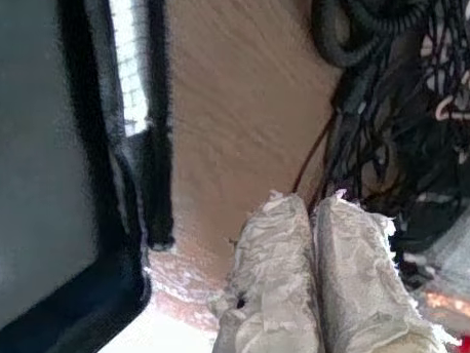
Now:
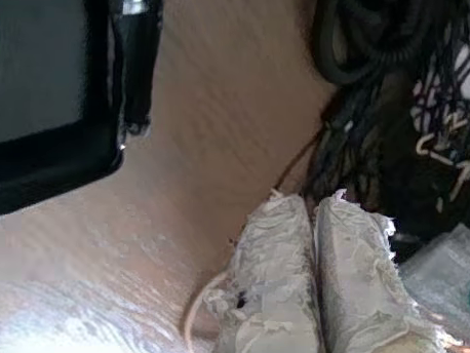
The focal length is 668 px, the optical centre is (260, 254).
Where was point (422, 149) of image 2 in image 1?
[441, 114]
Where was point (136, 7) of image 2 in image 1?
[140, 125]
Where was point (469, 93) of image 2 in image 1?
out of view
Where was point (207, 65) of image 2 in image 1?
[206, 89]
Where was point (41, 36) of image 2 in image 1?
[36, 193]
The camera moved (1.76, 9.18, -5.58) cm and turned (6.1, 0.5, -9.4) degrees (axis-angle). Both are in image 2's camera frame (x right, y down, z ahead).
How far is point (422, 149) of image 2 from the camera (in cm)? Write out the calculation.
Match in image 1: (441, 114)
Lens distortion: small
Without the rotation = (441, 114) rotated by (-6.1, -0.5, 9.4) degrees = (447, 217)
Parallax in y = 217 - 149 = 68 px
Pixels from centre = 217 - 254 = -37 px
Depth = (focal length × move down - pixels from centre × move ahead) / parallax = (668 × 9.18 - (-37) × (-5.58)) / 68 = (6132.24 - 206.46) / 68 = 5925.78 / 68 = 87.1 cm
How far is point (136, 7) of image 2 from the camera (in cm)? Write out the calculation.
Match in image 1: (140, 125)
Lens distortion: small
Without the rotation = (140, 125) rotated by (-6.1, -0.5, 9.4) degrees = (153, 179)
Parallax in y = 179 - 7 = 172 px
Pixels from centre = 179 - 254 = -75 px
Depth = (focal length × move down - pixels from centre × move ahead) / parallax = (668 × 9.18 - (-75) × (-5.58)) / 172 = (6132.24 - 418.5) / 172 = 5713.74 / 172 = 33.2 cm
